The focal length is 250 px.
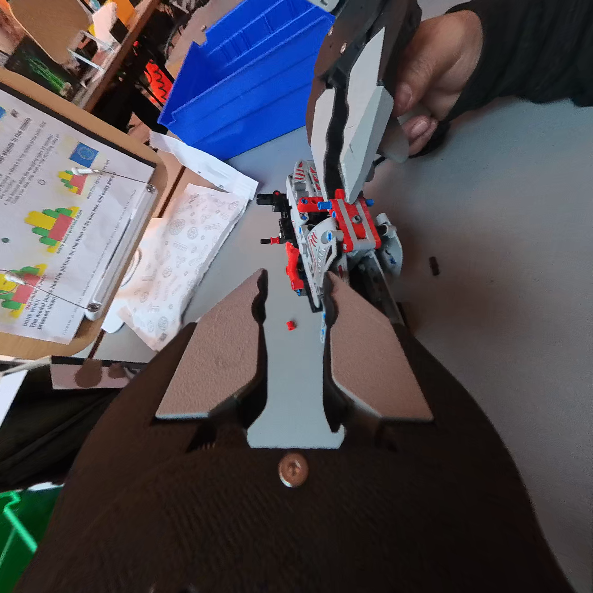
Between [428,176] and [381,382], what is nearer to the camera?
[381,382]

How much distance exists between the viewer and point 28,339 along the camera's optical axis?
29.8cm

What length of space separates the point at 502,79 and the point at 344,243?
196 millimetres

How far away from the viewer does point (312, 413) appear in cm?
22.0

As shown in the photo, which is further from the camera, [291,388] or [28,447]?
[28,447]

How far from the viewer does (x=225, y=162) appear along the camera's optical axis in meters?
0.45

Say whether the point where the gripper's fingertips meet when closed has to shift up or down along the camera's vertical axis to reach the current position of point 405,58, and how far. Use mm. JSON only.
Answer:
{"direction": "up", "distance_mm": 141}

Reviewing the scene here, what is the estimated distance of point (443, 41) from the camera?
0.548 feet

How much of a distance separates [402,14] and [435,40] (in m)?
0.05

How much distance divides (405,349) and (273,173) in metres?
0.36

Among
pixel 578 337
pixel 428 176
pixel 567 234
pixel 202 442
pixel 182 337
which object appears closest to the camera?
pixel 202 442

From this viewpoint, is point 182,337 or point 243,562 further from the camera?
point 182,337

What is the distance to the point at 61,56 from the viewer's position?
1.28 m

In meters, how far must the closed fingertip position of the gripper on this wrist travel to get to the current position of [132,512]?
0.12

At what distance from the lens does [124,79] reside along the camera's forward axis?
1520mm

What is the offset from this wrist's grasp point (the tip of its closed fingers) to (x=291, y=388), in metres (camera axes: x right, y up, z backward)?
(-0.005, -0.103, -0.085)

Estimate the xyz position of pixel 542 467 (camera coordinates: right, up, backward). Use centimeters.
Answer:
(14.4, -10.0, -14.6)

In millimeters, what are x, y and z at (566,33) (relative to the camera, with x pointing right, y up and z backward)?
(187, 181, -172)

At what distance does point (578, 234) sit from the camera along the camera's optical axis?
0.577 feet

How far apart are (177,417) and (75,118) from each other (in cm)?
49.6

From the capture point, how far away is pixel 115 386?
0.21 meters

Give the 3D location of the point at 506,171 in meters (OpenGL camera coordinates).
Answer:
(0.181, 0.108, -0.214)

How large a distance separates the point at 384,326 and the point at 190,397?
0.07m

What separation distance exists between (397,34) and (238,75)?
25.2 centimetres

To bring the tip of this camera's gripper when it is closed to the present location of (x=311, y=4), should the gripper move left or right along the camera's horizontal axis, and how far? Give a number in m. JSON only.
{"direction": "right", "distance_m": 0.024}

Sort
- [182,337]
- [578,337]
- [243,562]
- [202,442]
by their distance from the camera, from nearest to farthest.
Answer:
1. [243,562]
2. [202,442]
3. [182,337]
4. [578,337]

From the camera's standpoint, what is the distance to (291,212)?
0.641 feet
